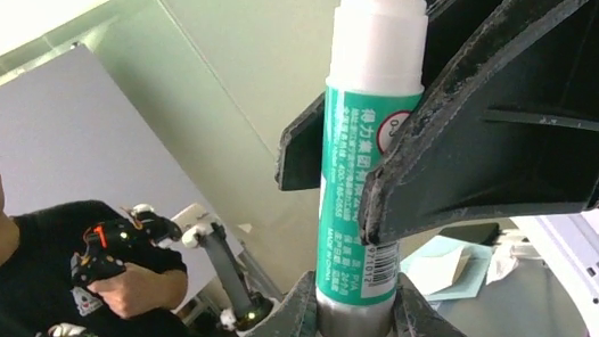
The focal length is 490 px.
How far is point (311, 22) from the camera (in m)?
1.27
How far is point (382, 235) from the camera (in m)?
0.10
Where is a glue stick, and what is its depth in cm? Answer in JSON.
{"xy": [374, 92], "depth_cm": 8.8}
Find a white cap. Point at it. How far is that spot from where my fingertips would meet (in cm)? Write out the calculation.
Where the fingertips would meet: pixel (357, 277), depth ≈ 14.9 cm
White cap: pixel (380, 13), depth ≈ 8.4 cm
Ahead = object depth - fingertip depth = 8.4 - 14.9 = -6.5 cm
Right of the fingertips ≈ 0.4 cm
Down from the fingertips ≈ -5.3 cm
Straight-line distance = √(ahead² + right² + down²) = √((-6.5)² + 0.4² + (-5.3)²) = 8.4 cm
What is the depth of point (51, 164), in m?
1.72
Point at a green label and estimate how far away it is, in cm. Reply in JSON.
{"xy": [357, 270], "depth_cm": 10.5}
